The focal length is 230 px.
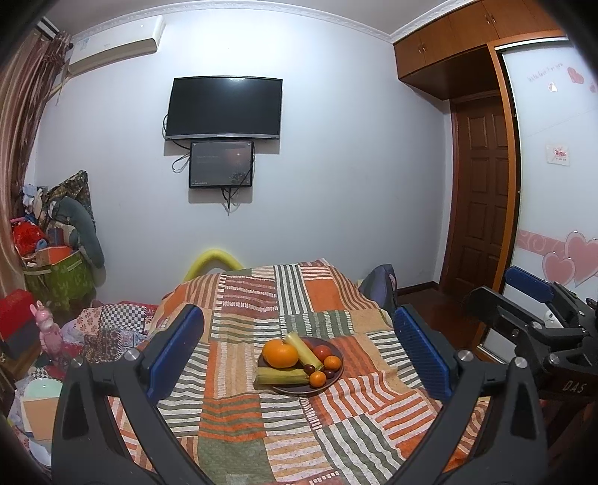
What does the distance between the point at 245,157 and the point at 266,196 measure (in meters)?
0.293

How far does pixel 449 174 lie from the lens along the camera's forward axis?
6.223ft

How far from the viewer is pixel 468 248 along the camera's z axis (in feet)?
5.772

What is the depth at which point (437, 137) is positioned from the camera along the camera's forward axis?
5.946ft

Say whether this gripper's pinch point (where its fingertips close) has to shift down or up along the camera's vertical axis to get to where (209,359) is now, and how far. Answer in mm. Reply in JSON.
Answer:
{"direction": "down", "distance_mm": 253}

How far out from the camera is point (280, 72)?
1.295m

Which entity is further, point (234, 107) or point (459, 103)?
point (459, 103)

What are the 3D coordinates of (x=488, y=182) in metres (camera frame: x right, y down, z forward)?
(1.663, -0.516, 1.466)

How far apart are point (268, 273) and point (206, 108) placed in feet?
3.583

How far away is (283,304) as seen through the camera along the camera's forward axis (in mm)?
718

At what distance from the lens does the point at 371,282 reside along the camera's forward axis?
165.8 cm

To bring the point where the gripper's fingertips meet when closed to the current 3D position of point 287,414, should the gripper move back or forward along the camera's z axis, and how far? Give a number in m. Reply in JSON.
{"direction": "forward", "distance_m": 0.201}

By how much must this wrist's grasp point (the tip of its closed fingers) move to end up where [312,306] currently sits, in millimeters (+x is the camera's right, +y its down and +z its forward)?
(41, 178, 587)

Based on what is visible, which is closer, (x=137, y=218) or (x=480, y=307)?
(x=480, y=307)

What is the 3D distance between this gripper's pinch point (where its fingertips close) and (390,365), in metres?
0.466

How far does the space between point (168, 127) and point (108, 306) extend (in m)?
1.060

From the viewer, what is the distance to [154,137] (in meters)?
1.158

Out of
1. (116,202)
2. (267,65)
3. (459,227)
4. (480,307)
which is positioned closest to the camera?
(480,307)

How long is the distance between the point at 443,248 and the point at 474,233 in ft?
1.355

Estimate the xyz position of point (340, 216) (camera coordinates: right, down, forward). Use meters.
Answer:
(0.297, -0.178, 1.669)

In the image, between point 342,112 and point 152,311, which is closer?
point 152,311

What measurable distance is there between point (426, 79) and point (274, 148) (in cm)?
149.7

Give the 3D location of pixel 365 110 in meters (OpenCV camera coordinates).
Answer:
(0.516, -1.017, 1.542)

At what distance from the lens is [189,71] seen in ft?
3.640

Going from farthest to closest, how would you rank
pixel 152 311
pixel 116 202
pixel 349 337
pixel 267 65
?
pixel 267 65, pixel 116 202, pixel 152 311, pixel 349 337

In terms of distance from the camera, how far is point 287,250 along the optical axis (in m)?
1.605

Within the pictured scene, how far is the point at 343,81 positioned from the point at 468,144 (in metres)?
1.317
